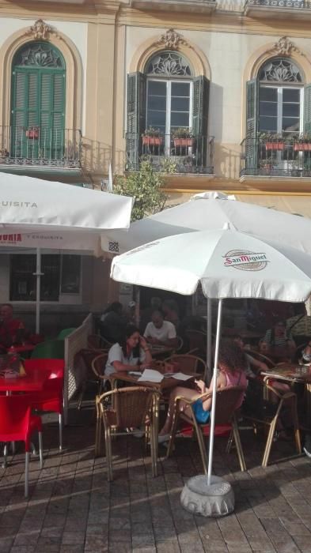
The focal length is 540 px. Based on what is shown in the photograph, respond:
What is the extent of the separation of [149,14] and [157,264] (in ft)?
39.7

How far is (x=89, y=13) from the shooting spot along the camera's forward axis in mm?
14000

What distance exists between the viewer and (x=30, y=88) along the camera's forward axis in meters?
14.1

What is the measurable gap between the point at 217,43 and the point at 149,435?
12226 millimetres

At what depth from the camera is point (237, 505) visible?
412 centimetres

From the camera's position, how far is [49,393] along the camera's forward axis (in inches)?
202

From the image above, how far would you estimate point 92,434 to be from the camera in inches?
226

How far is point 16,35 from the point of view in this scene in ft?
45.4

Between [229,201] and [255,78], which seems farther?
[255,78]

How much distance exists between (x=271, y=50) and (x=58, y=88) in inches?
230

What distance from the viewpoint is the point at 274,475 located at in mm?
4738

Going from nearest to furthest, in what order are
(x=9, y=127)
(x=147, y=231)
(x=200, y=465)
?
(x=200, y=465) → (x=147, y=231) → (x=9, y=127)

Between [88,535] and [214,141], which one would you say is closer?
[88,535]

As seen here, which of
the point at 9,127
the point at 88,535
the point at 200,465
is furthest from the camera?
the point at 9,127

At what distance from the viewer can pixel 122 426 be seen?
15.5ft

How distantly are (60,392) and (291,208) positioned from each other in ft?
34.4

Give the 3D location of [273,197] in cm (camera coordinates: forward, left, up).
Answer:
(1426, -313, 209)

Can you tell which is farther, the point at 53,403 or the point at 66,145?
the point at 66,145

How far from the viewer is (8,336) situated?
779cm

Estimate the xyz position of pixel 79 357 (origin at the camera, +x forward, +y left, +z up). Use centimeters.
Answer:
(662, 94, -100)

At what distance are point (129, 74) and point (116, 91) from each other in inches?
21.1

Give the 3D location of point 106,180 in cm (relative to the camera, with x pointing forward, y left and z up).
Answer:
(1356, 124, 243)

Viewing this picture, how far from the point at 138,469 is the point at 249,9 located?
12916 millimetres
